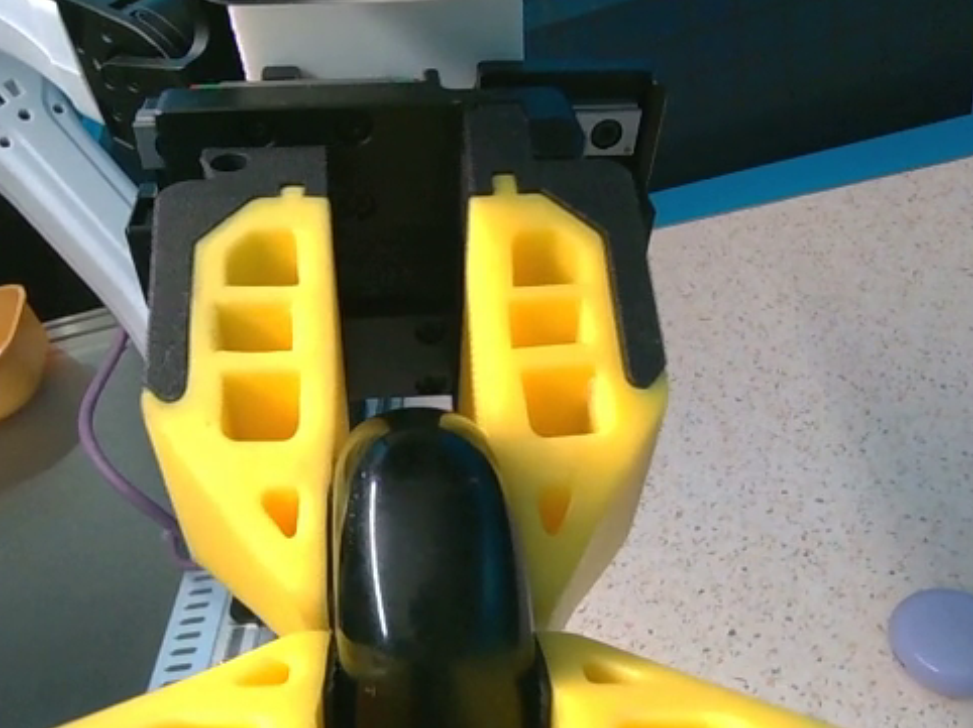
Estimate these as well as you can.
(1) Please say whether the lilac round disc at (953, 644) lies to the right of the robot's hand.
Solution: Yes
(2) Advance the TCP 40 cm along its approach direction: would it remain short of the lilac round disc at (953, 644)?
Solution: No
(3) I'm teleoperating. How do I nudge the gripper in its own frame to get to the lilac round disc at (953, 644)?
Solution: 23.1 cm to the right, 18.4 cm down and 19.0 cm forward
